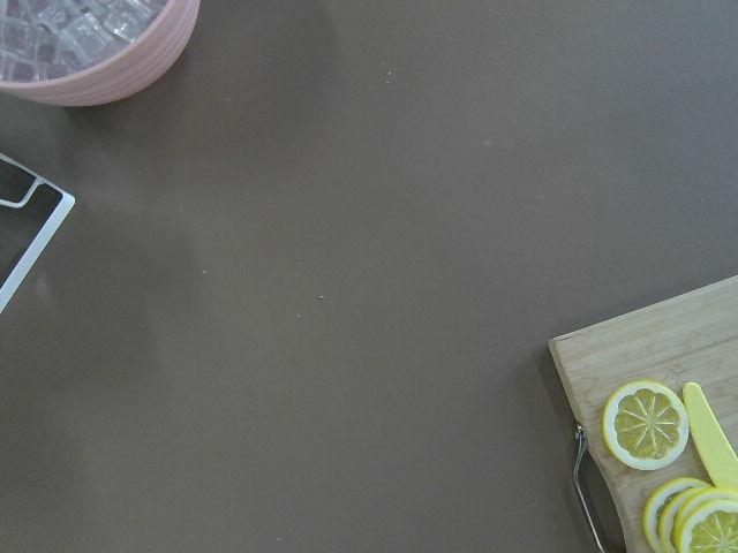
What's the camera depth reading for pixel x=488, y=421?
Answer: 38.4 cm.
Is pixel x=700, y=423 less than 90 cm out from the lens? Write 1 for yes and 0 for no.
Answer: 1
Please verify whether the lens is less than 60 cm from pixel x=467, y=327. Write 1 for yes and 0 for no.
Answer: 1
